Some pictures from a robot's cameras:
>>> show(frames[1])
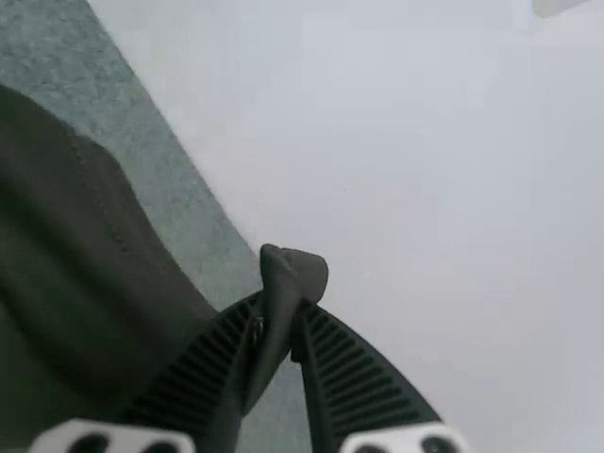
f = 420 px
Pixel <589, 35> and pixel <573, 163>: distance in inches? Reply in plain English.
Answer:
Somewhere around 4.1 inches.
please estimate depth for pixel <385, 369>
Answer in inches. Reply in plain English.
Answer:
It's about 3.7 inches away.
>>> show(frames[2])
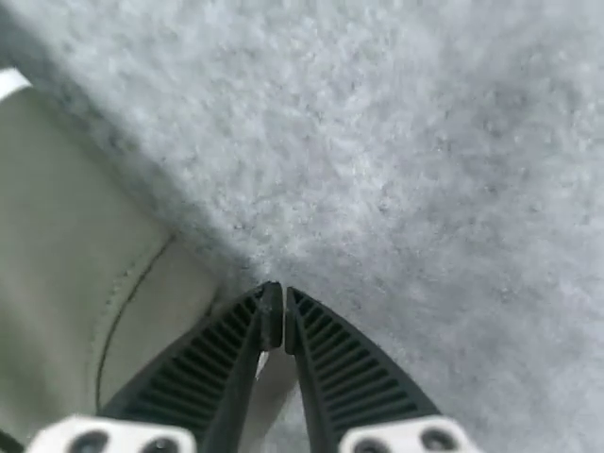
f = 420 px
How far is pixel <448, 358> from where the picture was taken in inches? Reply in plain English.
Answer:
Estimated at 6.2 inches.
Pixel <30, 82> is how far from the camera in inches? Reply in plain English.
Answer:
Depth: 4.4 inches.
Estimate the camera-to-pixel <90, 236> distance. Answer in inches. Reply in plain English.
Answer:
About 4.3 inches from the camera.
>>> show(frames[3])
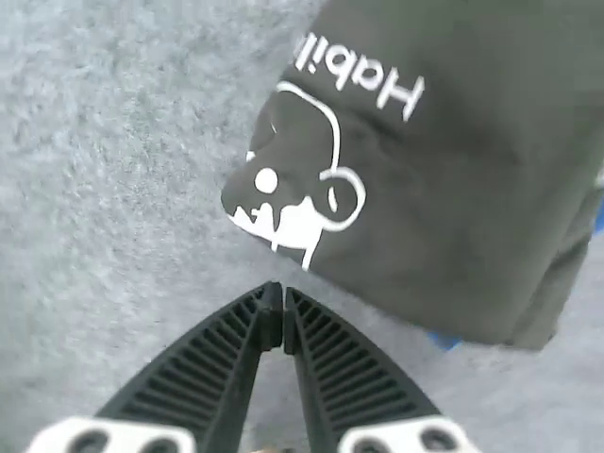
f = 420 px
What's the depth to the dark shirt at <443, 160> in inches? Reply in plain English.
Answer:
Maybe 7.7 inches.
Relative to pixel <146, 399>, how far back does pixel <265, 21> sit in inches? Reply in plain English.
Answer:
6.7 inches, approximately.
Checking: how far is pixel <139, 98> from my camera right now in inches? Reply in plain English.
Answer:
Maybe 10.0 inches.
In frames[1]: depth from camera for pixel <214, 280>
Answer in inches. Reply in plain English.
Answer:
Around 16.2 inches.
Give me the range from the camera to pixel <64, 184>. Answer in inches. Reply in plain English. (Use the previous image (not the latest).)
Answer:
4.2 inches from the camera.
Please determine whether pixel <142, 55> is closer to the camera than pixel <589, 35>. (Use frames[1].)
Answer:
no
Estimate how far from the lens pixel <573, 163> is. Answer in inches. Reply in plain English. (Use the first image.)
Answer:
14.5 inches or so.
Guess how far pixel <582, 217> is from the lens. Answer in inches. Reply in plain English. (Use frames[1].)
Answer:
15.3 inches.
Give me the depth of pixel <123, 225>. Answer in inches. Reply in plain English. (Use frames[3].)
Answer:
Its depth is about 10.2 inches.
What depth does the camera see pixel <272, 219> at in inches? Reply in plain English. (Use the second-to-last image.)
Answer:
Looks like 5.2 inches.
